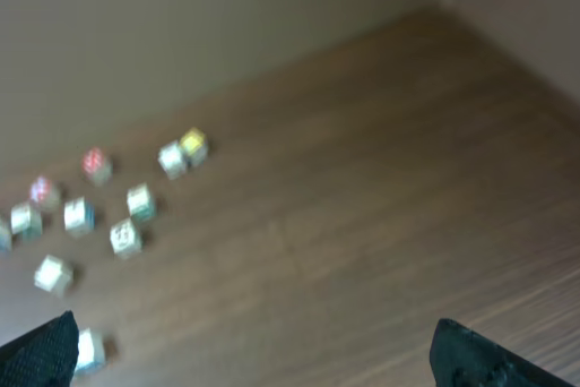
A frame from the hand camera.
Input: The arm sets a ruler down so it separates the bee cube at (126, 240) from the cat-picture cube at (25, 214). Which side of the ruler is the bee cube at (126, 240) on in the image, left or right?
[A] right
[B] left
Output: A
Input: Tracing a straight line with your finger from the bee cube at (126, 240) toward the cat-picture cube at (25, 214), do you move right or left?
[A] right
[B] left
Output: B
